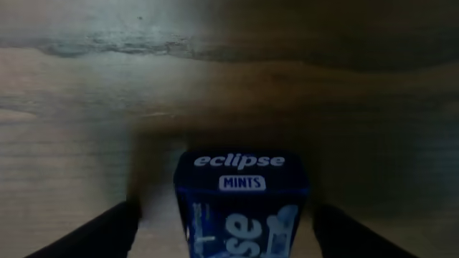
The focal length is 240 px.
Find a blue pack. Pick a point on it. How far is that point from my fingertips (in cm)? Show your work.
Where the fingertips would meet: at (228, 203), depth: about 9.9 cm
Blue pack: at (242, 186), depth: about 6.6 cm
Ahead = object depth - fingertip depth = 6.6 - 9.9 = -3.3 cm
Right of the fingertips: about 0.4 cm
Down from the fingertips: about -1.5 cm
Straight-line distance = sqrt(ahead^2 + right^2 + down^2) = sqrt((-3.3)^2 + 0.4^2 + (-1.5)^2) = 3.6 cm
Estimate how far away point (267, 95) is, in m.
0.076
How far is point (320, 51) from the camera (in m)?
0.070
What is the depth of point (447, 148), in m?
0.086
